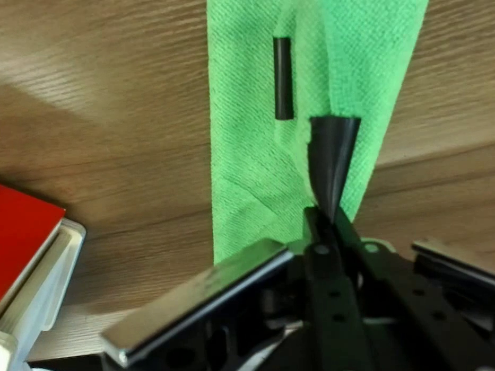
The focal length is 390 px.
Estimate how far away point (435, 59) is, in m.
0.224
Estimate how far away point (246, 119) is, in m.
0.238
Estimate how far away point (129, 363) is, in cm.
8.0
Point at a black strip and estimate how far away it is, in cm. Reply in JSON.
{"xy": [332, 149], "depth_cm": 14.8}
